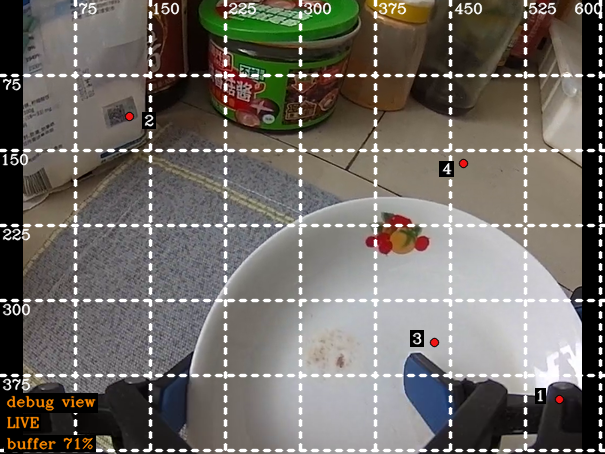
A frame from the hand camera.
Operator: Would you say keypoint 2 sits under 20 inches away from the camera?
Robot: Yes
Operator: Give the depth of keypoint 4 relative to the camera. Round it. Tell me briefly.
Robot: Keypoint 4 sits 11 inches from the camera.
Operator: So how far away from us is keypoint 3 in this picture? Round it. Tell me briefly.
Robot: Looking through the camera, keypoint 3 is about 6 inches away.
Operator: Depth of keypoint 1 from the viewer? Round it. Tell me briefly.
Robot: The camera depth at keypoint 1 is 3 inches.
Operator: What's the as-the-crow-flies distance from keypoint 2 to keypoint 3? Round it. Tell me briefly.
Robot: The distance separating keypoint 2 and keypoint 3 is roughly 8 inches.
